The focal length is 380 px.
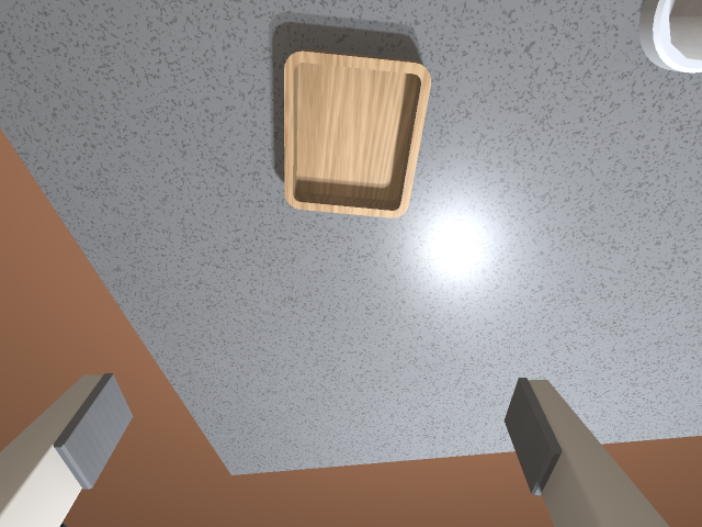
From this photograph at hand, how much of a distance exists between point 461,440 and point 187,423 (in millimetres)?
1667

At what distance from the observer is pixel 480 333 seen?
1.543 ft

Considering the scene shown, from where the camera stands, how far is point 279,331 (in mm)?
479

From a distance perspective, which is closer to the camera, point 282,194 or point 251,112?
point 251,112

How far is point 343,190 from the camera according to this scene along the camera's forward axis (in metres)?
0.373

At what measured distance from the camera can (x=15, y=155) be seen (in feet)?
3.810

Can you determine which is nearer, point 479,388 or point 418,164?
point 418,164

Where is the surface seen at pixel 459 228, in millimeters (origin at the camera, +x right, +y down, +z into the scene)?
(112, -36, 395)

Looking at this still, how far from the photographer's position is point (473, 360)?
49.6 centimetres

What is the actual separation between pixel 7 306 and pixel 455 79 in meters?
1.872

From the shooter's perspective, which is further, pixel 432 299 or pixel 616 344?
pixel 616 344

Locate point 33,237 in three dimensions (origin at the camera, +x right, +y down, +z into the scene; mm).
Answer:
(-1094, -89, 1316)

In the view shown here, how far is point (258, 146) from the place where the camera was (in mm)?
356

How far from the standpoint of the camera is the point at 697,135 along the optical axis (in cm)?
33.9

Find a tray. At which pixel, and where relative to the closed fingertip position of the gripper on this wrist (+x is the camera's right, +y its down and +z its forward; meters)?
(352, 132), offset (0.011, -0.153, 0.242)

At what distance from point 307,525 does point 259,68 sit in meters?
2.728

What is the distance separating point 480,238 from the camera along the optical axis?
400 millimetres

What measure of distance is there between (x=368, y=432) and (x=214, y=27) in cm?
54.2
